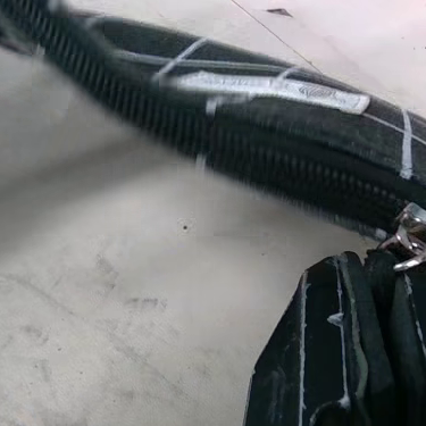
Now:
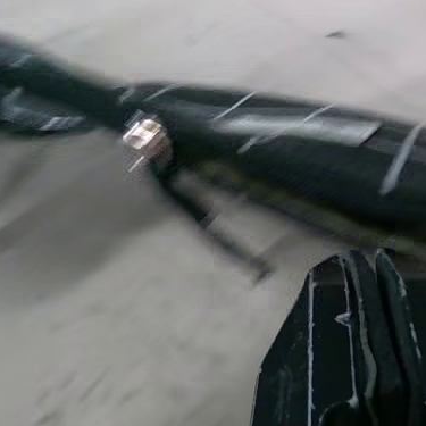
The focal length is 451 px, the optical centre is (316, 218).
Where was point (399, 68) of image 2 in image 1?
[349, 58]
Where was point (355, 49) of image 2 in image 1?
[298, 30]
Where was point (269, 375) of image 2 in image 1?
on the gripper
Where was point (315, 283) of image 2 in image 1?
on the gripper
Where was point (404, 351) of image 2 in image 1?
on the gripper
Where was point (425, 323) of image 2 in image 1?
on the gripper
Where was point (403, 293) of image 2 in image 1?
on the gripper
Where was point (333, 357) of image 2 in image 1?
on the gripper
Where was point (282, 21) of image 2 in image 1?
out of view
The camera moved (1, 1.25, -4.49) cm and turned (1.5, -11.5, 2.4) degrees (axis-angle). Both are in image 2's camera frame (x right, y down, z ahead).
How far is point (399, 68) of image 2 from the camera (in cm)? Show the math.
In image 1: (349, 58)
Lens distortion: small
With the camera's turn undone = (349, 58) rotated by (-1.5, 11.5, -2.4) degrees = (435, 63)
Parallax in x = 435 - 399 = 36 px
Pixels from centre = 435 - 316 = 119 px
Depth = (focal length × move right - pixels from centre × move ahead) / parallax = (451 × 1 - 119 × (-4.49)) / 36 = (451 - (-534.31)) / 36 = 985.31 / 36 = 27.4 cm
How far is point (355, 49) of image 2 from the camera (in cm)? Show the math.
In image 1: (298, 30)
Lens distortion: small
With the camera's turn undone = (298, 30) rotated by (-1.5, 11.5, -2.4) degrees = (381, 41)
Parallax in x = 381 - 355 = 26 px
Pixels from centre = 381 - 316 = 65 px
Depth = (focal length × move right - pixels from centre × move ahead) / parallax = (451 × 1 - 65 × (-4.49)) / 26 = (451 - (-291.85)) / 26 = 742.85 / 26 = 28.6 cm
